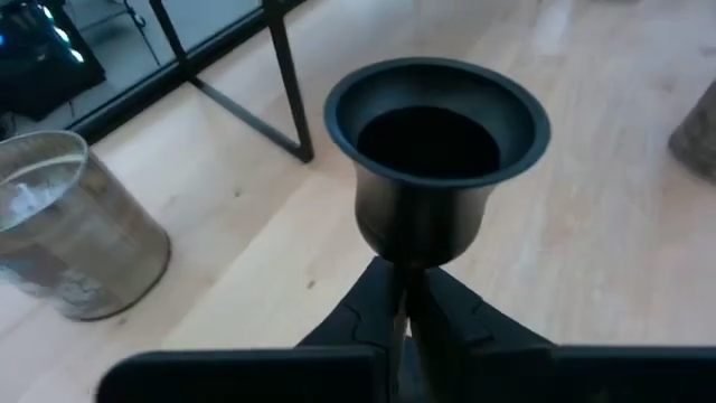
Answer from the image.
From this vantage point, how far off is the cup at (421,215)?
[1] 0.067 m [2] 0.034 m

[1]

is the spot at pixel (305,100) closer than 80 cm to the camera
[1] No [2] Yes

[2]

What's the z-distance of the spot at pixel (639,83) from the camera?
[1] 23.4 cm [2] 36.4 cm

[2]

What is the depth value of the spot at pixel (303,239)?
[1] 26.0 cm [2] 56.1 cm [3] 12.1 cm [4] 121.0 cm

[1]

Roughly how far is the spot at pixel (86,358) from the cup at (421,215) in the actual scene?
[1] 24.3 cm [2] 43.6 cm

[1]

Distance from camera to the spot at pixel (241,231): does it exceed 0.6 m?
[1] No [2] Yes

[1]

